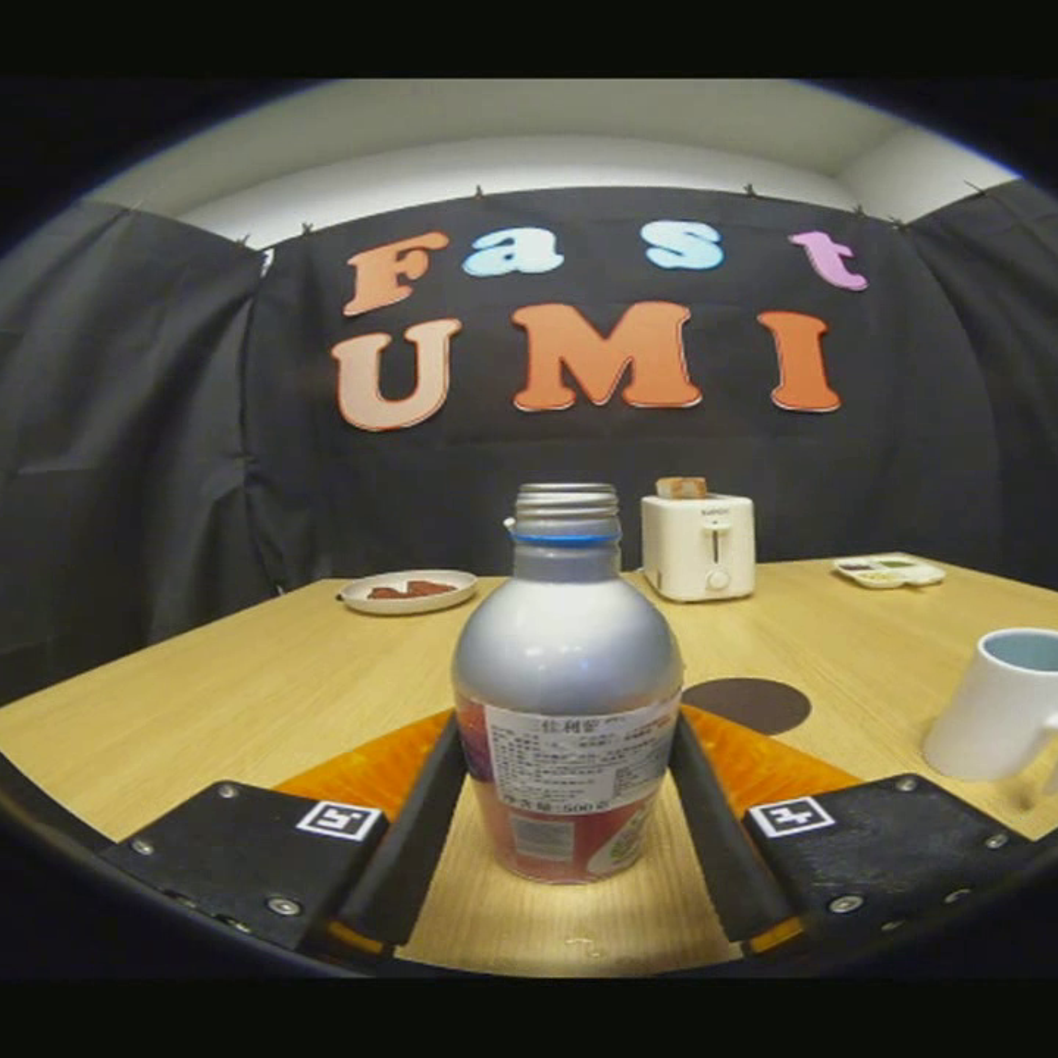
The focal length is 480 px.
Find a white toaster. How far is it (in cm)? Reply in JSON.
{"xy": [698, 547], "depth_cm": 63.4}
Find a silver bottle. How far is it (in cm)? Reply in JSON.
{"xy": [566, 661], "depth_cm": 10.9}
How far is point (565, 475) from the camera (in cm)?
100.5
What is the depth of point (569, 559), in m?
0.120
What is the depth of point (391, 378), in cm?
97.6
